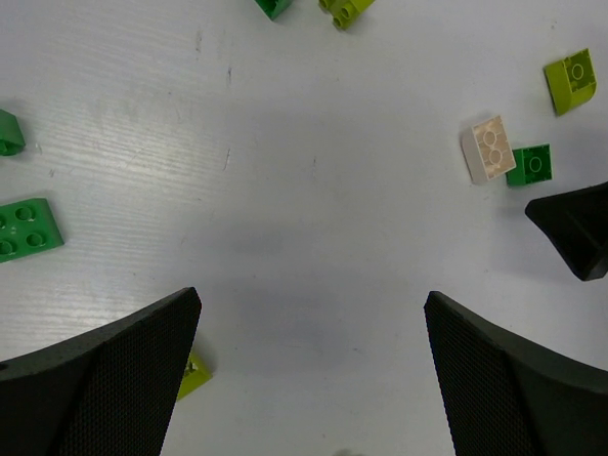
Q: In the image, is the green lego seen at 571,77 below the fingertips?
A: No.
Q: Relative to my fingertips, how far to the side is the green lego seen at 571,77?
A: Centering the tool tip on the green lego seen at 571,77 calls for a sideways translation of 218 millimeters to the right.
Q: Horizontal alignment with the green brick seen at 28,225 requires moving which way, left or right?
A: Relative to the end effector, the green brick seen at 28,225 falls on the left.
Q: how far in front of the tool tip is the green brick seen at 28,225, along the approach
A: For the fingertips to be even with the green brick seen at 28,225, the arm must advance 78 millimeters.
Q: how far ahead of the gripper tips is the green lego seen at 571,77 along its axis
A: Measured along the approach axis, the fingertips are short of the green lego seen at 571,77 by 259 millimeters.
